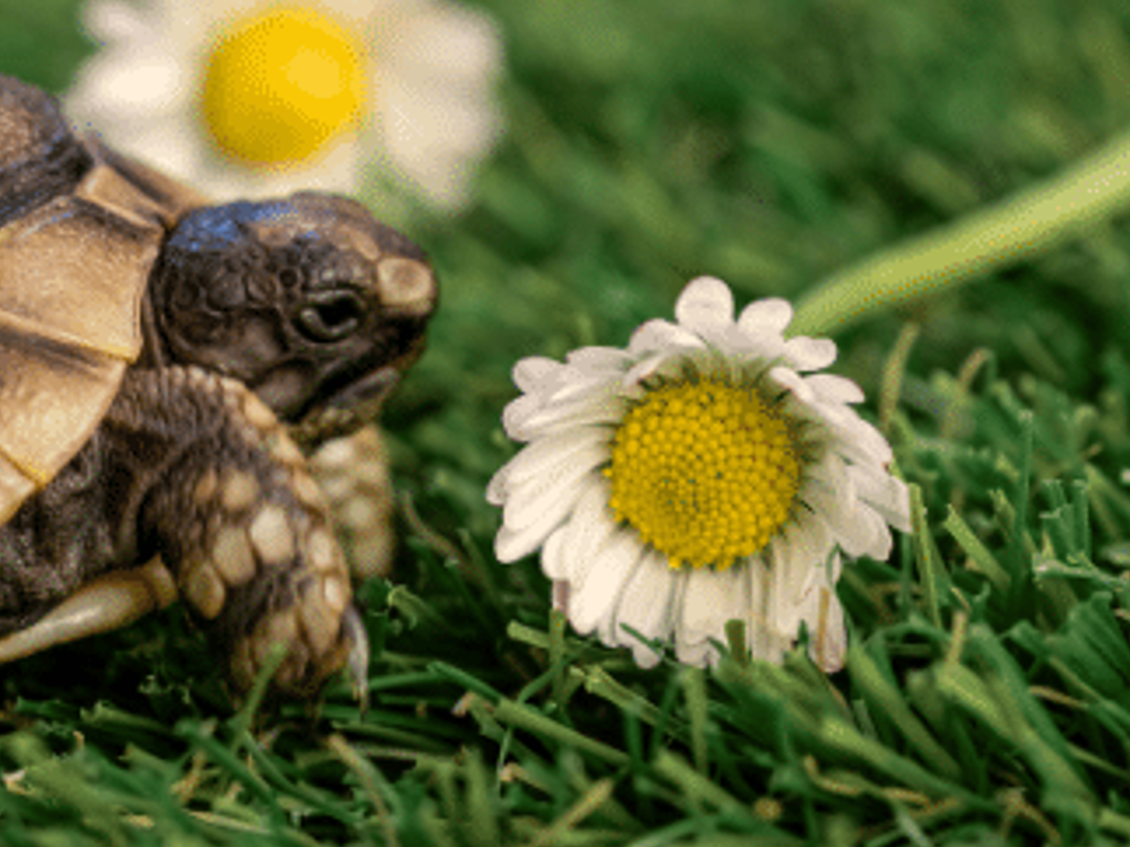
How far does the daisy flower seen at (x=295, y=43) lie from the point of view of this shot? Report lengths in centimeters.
12.0
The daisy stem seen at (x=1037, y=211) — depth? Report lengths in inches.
4.3
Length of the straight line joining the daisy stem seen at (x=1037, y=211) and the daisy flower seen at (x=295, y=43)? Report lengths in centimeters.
4.3
